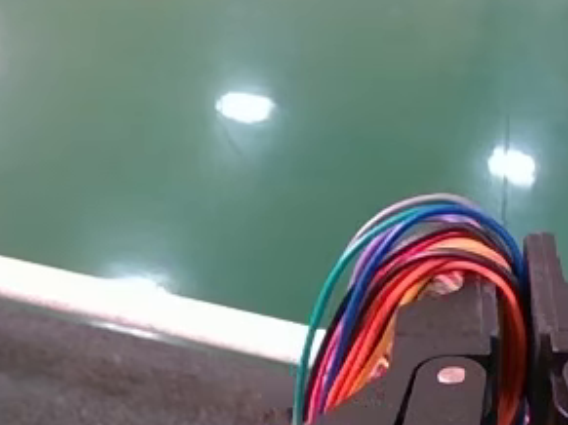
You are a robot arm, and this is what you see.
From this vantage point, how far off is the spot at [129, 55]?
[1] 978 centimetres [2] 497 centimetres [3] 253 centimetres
[3]
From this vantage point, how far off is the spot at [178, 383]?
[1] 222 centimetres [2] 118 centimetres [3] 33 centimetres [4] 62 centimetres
[4]
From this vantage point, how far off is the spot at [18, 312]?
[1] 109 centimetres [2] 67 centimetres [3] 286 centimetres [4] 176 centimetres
[2]
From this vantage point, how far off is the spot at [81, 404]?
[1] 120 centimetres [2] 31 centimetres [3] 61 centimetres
[3]
